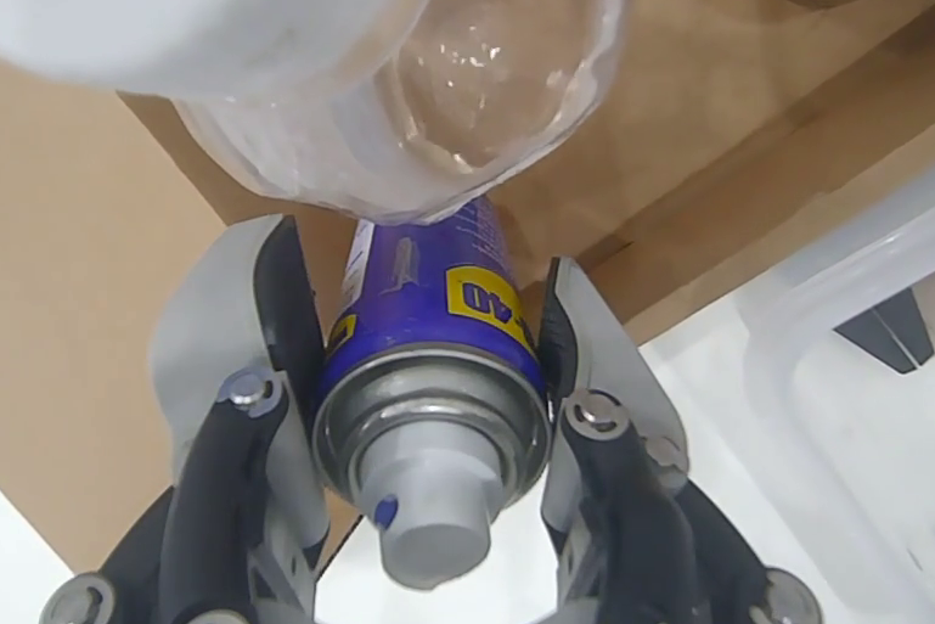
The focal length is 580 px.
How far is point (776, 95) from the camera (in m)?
0.18
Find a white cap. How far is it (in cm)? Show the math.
Location: (434, 494)
Opposite edges: (404, 425), (467, 571)
Size in pixels = √((467 - 404)² + (571 - 425)²) = 159 px
Actual size ≈ 2.5 cm
Distance from the camera = focal length × actual size / size in pixels = 580 × 2.5 / 159 = 9.1 cm
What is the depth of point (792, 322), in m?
0.11
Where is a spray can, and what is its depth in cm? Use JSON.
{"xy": [429, 427], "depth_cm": 10.0}
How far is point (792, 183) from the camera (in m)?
0.15
